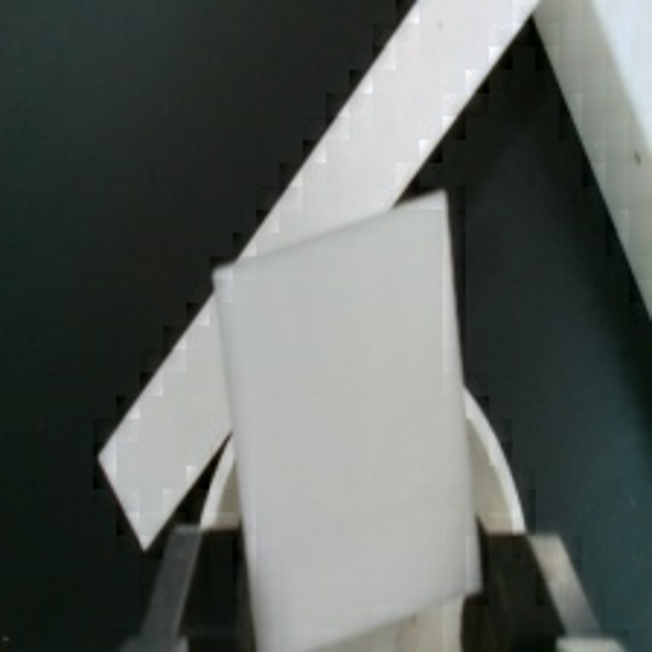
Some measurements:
**Question:** Given the point at (283, 374) and the point at (595, 505), return the one farther from the camera.
**Answer:** The point at (595, 505).

**Question:** Tell me how far into the scene the point at (542, 120) sits, measured from the camera.
**Answer:** About 16 cm.

**Question:** Has the point at (237, 155) got more than 30 cm of space between it and the camera? Answer yes or no.
**Answer:** No.

**Question:** Let me know the depth of the point at (580, 545).
**Answer:** About 17 cm.

**Question:** How far is the point at (475, 152) from where the picture was taken?
**Answer:** About 16 cm.

**Question:** So how far is the point at (237, 155) from the point at (475, 152)?
**Answer:** About 8 cm.

